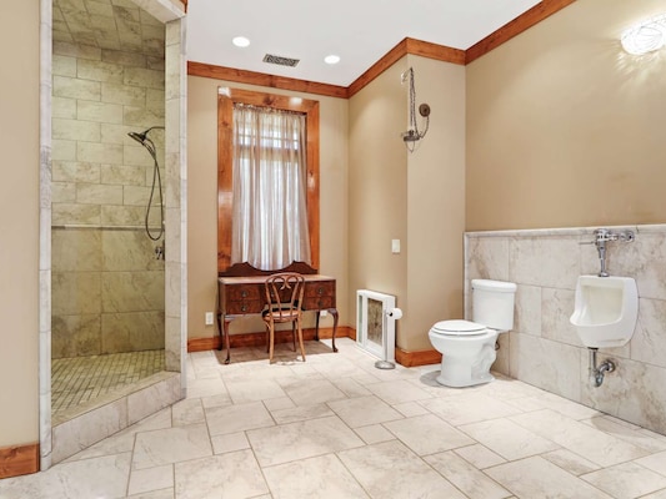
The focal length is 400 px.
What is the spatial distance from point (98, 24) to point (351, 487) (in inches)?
158

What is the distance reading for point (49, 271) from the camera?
6.46 feet

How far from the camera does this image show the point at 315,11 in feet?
10.5

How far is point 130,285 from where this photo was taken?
384cm

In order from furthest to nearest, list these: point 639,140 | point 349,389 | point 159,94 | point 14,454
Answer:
1. point 159,94
2. point 349,389
3. point 639,140
4. point 14,454

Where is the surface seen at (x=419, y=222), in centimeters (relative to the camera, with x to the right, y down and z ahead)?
(79, -25, 374)

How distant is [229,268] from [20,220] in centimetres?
242

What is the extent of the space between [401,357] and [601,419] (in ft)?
5.10

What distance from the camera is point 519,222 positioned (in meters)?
3.38

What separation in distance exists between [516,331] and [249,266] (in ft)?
8.72

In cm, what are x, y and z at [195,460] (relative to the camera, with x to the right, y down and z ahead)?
(-73, 112, 207)

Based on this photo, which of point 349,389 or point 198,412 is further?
point 349,389

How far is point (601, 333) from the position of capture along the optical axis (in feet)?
8.26

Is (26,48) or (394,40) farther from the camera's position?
(394,40)

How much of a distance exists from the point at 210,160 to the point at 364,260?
2.00m

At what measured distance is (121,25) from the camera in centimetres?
337

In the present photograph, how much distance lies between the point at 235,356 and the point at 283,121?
2.63 meters

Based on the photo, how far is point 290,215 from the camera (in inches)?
177

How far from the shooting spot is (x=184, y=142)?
2.87 metres

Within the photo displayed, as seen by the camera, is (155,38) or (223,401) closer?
(223,401)

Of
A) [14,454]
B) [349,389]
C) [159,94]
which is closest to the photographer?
[14,454]

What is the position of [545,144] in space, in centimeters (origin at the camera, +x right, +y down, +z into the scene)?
(163, -81, 316)

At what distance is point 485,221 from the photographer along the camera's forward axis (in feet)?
12.2
